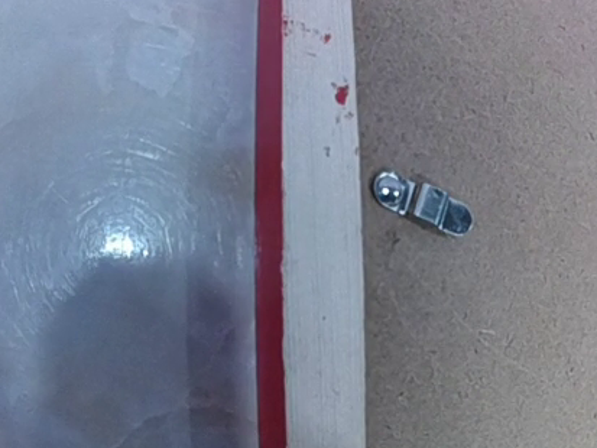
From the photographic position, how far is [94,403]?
0.091 m

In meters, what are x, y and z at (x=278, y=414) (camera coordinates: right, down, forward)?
(-0.004, 0.035, 0.090)

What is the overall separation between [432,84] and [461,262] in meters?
0.046

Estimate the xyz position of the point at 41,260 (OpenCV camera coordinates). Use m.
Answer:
(-0.051, 0.007, 0.092)

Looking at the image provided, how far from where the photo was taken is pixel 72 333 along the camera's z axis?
0.092 m

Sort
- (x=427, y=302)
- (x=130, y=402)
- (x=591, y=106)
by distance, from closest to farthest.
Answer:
(x=130, y=402), (x=427, y=302), (x=591, y=106)

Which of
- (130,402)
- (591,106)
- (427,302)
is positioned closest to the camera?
(130,402)

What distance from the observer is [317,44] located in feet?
0.342

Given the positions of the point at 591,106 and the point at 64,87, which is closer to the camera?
the point at 64,87

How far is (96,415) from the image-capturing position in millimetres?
91

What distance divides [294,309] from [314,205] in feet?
0.066

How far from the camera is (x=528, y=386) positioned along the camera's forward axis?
0.385 ft

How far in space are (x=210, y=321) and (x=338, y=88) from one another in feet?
0.179

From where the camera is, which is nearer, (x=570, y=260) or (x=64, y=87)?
(x=64, y=87)

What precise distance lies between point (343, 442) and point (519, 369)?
0.057 meters

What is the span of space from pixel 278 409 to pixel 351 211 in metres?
0.040

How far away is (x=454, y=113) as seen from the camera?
0.412ft

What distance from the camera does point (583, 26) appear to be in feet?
0.491

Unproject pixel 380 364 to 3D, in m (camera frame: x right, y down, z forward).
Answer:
(0.018, 0.031, 0.108)

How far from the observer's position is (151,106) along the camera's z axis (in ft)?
0.341

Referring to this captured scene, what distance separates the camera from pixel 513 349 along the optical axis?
118 millimetres

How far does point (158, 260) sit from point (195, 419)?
1.31 inches
